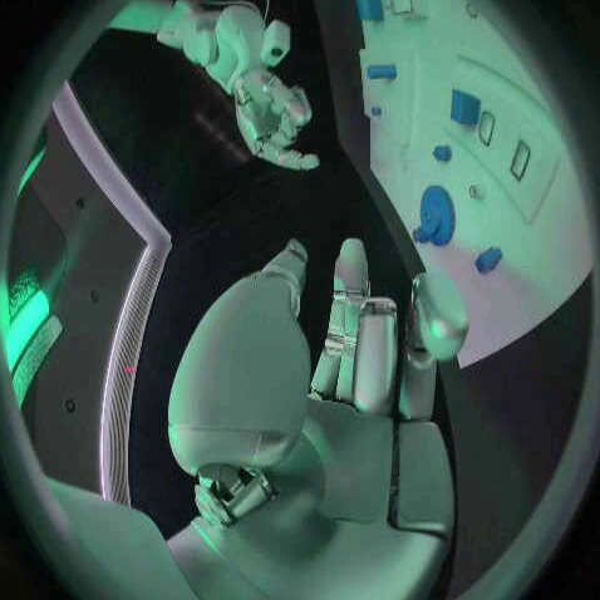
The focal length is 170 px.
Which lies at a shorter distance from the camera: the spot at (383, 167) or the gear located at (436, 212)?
the gear located at (436, 212)

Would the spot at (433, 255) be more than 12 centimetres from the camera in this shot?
yep

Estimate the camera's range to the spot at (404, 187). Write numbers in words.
twenty-two centimetres

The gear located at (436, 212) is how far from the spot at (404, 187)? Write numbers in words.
ten centimetres

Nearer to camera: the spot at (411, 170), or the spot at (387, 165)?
the spot at (411, 170)

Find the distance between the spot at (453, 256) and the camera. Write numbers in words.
fifteen centimetres

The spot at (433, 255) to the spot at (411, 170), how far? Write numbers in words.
ten centimetres

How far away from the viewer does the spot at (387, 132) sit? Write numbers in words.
twenty centimetres

